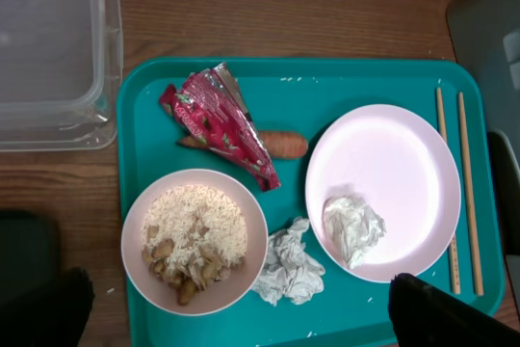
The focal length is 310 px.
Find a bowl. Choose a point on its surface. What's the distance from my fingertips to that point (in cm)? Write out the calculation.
Where the fingertips would meet: pixel (238, 285), depth ≈ 9.5 cm
Bowl: pixel (226, 290), depth ≈ 27.4 cm
Forward = object depth - fingertip depth = 27.4 - 9.5 = 17.9 cm
Right of the fingertips ≈ -1.2 cm
Down from the fingertips ≈ 6.8 cm
Distance = √(forward² + right² + down²) = √(17.9² + (-1.2)² + 6.8²) = 19.2 cm
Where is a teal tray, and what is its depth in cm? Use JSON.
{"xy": [342, 319], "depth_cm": 32.8}
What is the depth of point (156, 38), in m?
0.309
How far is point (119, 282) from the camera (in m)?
0.286
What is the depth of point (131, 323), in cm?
27.2
